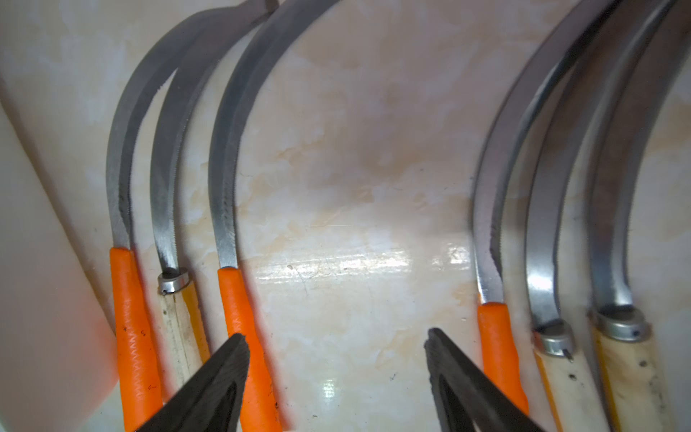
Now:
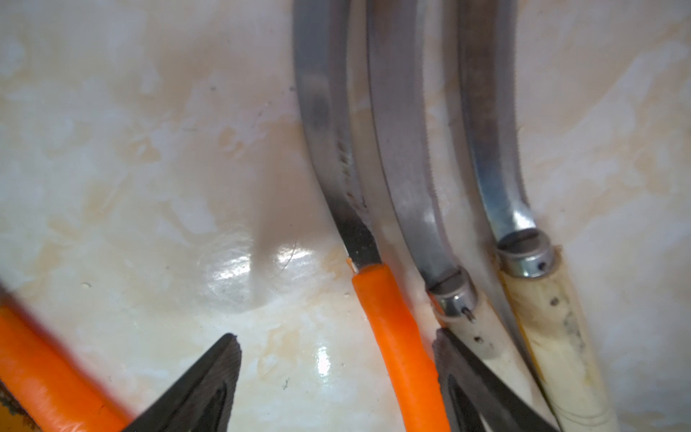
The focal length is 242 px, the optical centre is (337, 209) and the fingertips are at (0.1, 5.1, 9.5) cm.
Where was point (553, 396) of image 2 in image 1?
out of view
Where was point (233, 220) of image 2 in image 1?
[402, 248]
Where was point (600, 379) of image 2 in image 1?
out of view
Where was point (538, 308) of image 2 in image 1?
[628, 366]
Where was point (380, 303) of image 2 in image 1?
[498, 331]
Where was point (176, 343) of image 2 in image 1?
[327, 322]
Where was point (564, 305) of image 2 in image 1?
[651, 368]
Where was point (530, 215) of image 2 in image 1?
[629, 294]
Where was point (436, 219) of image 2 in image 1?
[553, 281]
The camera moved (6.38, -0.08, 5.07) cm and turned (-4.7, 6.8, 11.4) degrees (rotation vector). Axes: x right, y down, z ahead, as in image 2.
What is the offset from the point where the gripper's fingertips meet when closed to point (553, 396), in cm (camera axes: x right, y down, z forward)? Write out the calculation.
Match in image 1: out of view, so can't triangulate
Depth by eye ~ 10.8 cm
Right of the camera ~ 9.7 cm
Down from the camera ~ 7.8 cm
From the fingertips = (right, down, depth) - fingertips = (9.7, 7.8, 10.8) - (0.1, 5.1, 9.5) = (9.6, 2.7, 1.3) cm
Would the fingertips close on that exact spot? no
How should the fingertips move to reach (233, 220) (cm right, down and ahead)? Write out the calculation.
Match in image 1: (402, 248)
Lens distortion: small
Without the rotation = (402, 248) rotated by (4.7, -6.8, -11.4) degrees = (376, 217)
Disparity in x = 376 - 233 = 143 px
Pixels from centre = 376 - 337 = 39 px
Depth = (focal length * move right - pixels from centre * move ahead) / disparity = (242 * 6.38 - 39 * 5.07) / 143 = (1543.96 - 197.73) / 143 = 1346.23 / 143 = 9.4 cm
Right of the camera = (x - centre x) * depth / focal length = (233 - 337) * 9.4 / 242 = -4.0 cm
Down from the camera = (y - centre y) * depth / focal length = (220 - 209) * 9.4 / 242 = 0.4 cm
From the fingertips = (right, down, depth) - fingertips = (-4.0, 0.4, 9.4) - (0.1, 5.1, 9.5) = (-4.1, -4.7, -0.1) cm
Would the fingertips close on that exact spot? no
